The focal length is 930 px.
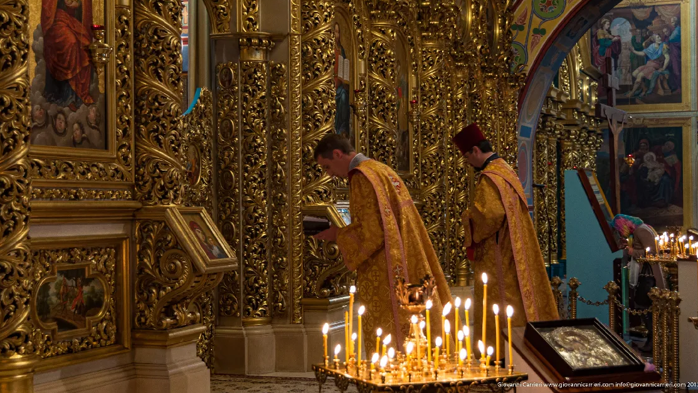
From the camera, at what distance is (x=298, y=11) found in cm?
753

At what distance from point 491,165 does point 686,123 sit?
21465 millimetres

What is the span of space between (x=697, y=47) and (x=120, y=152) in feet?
80.7

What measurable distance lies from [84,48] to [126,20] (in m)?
0.36

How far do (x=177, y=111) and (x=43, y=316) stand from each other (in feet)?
4.71

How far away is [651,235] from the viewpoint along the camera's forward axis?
425 inches

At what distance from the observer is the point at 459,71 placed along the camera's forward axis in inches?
464

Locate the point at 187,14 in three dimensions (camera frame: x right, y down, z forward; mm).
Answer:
(-1468, -1656, 8474)

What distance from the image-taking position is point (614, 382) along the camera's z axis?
3.56 m

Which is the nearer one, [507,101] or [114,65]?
[114,65]

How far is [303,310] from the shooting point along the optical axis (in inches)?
296

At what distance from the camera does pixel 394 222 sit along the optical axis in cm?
536

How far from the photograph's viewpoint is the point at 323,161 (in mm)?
5211

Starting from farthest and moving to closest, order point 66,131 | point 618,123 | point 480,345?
point 618,123 > point 66,131 > point 480,345

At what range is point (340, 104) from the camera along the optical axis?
8467 millimetres

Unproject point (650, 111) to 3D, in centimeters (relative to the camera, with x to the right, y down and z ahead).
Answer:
(869, -246, 2687)

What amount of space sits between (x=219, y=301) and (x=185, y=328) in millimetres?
2054

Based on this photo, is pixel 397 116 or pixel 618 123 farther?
pixel 618 123

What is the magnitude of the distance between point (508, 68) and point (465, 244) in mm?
7164

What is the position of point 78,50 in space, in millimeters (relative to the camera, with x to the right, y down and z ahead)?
(-1428, -772, 4917)

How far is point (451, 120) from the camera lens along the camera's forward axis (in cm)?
1158

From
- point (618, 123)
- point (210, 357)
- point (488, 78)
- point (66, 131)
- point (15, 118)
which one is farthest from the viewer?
point (618, 123)

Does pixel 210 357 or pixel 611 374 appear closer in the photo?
pixel 611 374
